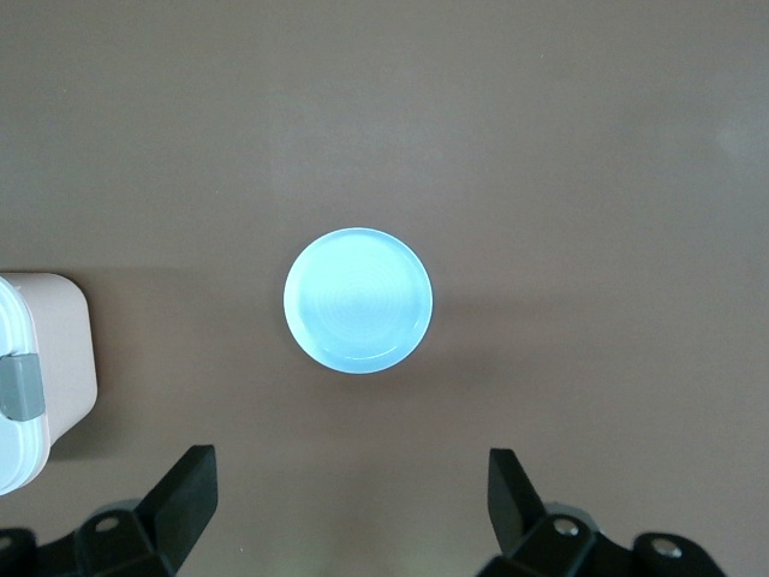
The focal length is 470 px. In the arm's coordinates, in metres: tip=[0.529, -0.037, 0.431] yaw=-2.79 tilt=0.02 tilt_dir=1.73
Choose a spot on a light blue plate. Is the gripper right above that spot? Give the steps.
Light blue plate: at (358, 293)
Spot straight below the gripper: (377, 292)
Error right in the image ≈ -0.024 m
Error up in the image ≈ -0.002 m
Image right, in the arm's axes = (cos(yaw), sin(yaw)) = (cos(-2.79), sin(-2.79)) = (-0.939, -0.344)
Image up, in the arm's axes = (-sin(yaw), cos(yaw)) = (0.344, -0.939)
Move = error right × image right + error up × image up = -0.024 × (-0.939, -0.344) + (-0.002) × (0.344, -0.939) = (0.022, 0.010) m
Target = tip + move = (0.529, -0.037) + (0.022, 0.010) = (0.551, -0.027) m
Distance to move = √(0.022² + 0.010²) = 0.024 m
Lined up (within 0.02 m)? 0.024 ≥ 0.02, so no
